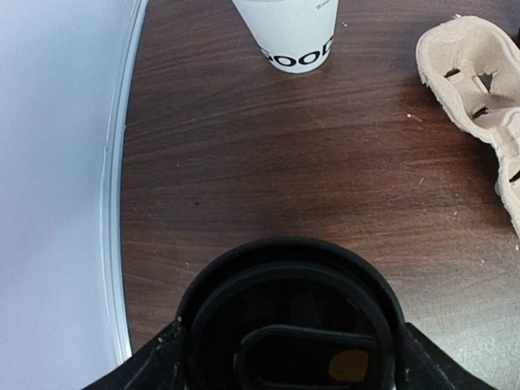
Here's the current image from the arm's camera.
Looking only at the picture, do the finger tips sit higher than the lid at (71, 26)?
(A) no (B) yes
A
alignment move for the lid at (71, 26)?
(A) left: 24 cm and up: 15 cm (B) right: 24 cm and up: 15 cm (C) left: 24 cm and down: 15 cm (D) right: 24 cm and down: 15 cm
A
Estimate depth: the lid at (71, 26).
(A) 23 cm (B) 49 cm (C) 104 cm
A
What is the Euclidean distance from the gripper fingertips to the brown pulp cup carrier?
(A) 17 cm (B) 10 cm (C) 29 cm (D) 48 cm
C
